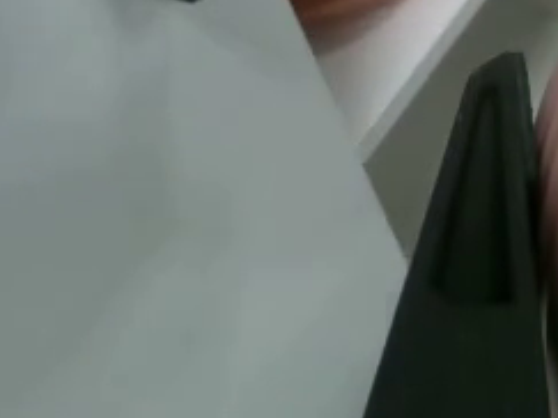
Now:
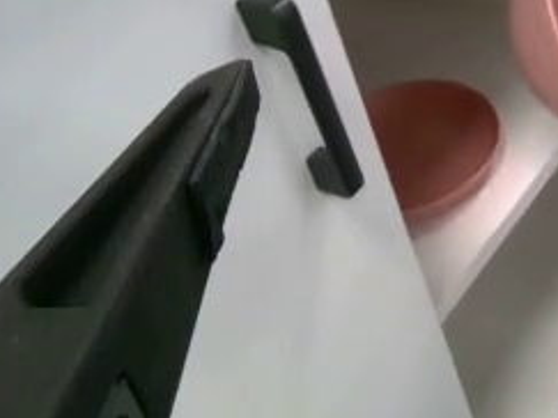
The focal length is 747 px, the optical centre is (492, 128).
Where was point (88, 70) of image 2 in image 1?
out of view
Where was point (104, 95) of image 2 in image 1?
out of view
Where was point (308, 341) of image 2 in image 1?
[154, 208]
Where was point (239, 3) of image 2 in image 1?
out of view
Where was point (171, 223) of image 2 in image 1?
on the gripper
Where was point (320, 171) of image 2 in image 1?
out of view
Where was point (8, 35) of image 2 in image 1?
out of view
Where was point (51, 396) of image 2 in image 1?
on the gripper
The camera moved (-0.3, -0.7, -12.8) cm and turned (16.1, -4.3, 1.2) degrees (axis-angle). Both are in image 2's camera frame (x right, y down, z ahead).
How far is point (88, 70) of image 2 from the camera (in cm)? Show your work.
Match in image 1: out of view, so can't triangulate
Depth by eye ≈ 24.7 cm
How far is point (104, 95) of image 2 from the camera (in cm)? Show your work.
Match in image 1: out of view, so can't triangulate
Depth by eye ≈ 25.4 cm
